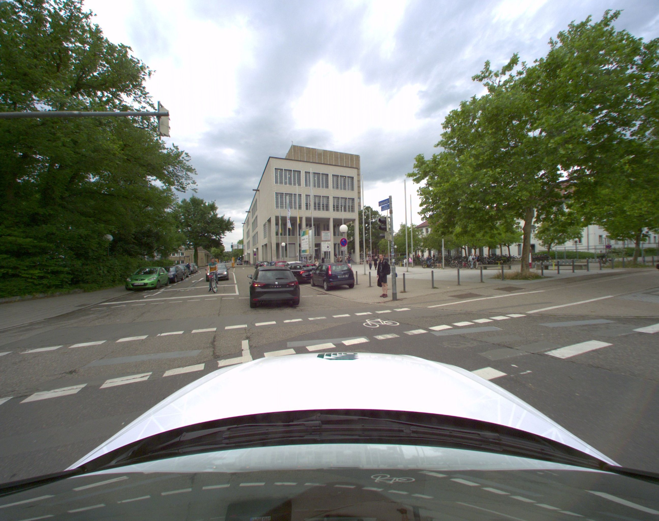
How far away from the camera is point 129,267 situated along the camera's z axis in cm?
2006

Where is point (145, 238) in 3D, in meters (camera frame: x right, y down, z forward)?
(-19.79, -2.12, 25.93)

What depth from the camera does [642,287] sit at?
33.2 ft

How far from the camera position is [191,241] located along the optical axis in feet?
193

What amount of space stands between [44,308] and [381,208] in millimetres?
13971

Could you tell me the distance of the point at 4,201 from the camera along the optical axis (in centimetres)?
1243

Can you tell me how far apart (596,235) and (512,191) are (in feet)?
168

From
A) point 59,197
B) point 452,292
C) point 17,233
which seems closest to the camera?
point 452,292

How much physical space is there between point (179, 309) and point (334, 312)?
5.52 meters

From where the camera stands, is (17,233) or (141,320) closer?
(141,320)

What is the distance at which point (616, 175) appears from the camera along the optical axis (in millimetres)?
10591

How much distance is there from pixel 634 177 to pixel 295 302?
1629cm

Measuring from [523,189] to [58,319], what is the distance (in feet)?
59.1

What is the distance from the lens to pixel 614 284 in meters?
11.0

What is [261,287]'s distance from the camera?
7.87 m

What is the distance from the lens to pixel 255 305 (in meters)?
8.19

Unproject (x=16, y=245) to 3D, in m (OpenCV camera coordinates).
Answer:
(-15.17, -0.62, 11.78)

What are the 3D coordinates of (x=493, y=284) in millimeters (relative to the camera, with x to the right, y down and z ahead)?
(7732, 1203, 11936)

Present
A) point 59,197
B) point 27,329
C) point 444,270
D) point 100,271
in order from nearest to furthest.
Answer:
point 27,329 → point 59,197 → point 100,271 → point 444,270

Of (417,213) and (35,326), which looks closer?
(35,326)

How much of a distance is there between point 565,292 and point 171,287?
21.7 meters

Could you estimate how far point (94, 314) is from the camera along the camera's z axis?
28.0 ft
